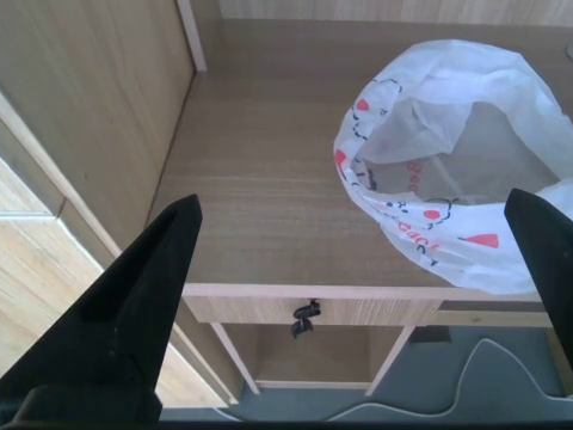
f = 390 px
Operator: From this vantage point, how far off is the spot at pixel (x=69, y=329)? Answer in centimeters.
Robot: 8 cm
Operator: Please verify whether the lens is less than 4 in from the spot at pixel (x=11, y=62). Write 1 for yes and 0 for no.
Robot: 0
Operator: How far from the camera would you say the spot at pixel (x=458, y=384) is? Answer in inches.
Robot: 38 in
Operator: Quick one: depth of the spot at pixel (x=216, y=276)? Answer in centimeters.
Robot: 39 cm
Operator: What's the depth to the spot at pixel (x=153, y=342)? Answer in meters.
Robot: 0.10 m
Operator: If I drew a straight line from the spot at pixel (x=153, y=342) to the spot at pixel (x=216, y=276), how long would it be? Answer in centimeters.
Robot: 30 cm
